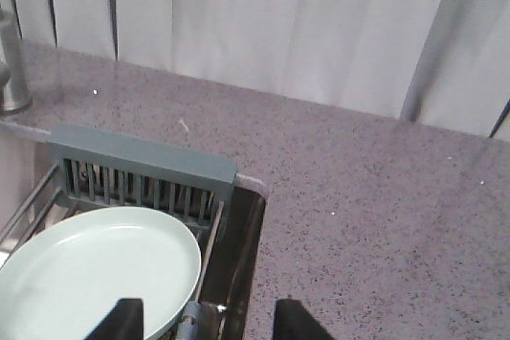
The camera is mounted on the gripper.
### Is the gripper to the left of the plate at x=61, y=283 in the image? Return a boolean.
False

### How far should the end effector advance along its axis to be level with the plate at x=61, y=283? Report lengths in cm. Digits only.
27.9

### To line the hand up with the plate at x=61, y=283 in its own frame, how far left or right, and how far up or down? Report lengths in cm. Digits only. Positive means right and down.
-13.1, 14.2

